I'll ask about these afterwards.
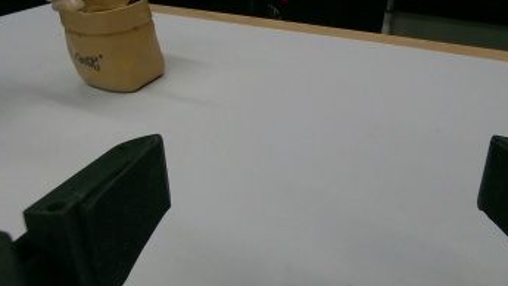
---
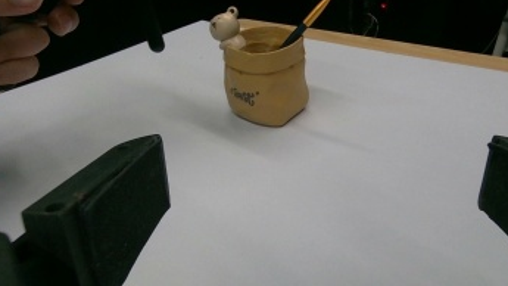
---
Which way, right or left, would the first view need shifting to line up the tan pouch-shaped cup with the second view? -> right
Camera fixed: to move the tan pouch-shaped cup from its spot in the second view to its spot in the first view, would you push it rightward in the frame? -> no
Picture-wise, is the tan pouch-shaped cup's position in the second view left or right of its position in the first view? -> right
